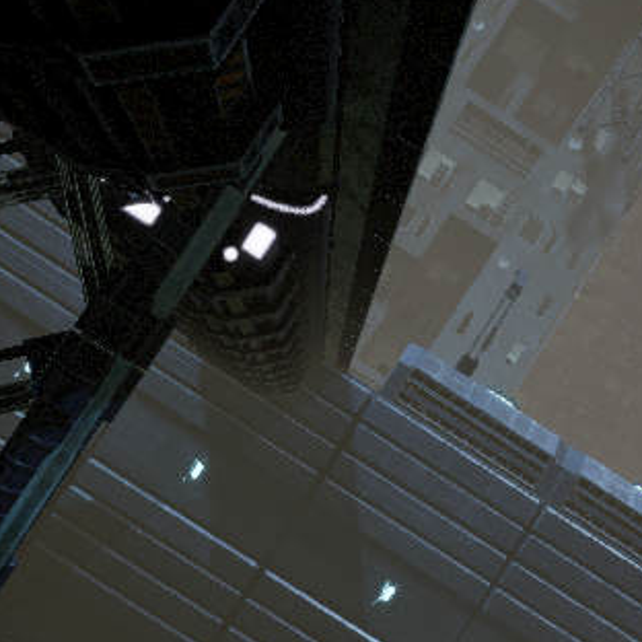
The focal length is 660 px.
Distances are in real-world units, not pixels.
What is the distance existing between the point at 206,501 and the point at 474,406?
8.46 metres

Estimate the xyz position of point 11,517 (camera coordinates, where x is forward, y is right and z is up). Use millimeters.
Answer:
(5812, -2805, -1801)

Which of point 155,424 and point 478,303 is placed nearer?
point 155,424

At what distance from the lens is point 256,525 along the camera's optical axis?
18.5 m

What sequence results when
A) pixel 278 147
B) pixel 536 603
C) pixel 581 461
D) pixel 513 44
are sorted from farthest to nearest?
1. pixel 513 44
2. pixel 581 461
3. pixel 536 603
4. pixel 278 147

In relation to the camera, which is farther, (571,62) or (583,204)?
(571,62)

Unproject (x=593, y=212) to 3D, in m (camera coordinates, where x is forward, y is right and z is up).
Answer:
(35.67, 14.24, 5.28)

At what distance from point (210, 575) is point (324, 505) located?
3.83 m

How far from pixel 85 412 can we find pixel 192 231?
2.04m

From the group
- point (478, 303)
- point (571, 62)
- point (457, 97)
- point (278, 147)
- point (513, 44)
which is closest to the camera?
point (278, 147)

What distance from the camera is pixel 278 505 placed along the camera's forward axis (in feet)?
61.1

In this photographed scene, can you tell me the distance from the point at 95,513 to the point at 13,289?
6869 millimetres

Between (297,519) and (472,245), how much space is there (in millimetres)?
22971

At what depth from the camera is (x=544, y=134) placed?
136 feet

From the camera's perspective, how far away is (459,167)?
36.3m

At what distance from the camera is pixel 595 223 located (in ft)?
117

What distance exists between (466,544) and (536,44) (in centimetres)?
3092

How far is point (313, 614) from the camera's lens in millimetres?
17710

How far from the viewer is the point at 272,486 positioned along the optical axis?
18.7 m

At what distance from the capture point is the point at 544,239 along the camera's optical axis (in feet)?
116

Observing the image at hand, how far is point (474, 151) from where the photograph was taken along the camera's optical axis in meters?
36.3

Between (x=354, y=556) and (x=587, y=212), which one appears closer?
(x=354, y=556)

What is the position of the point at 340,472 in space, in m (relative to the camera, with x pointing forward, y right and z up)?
(18.65, 0.57, -4.47)
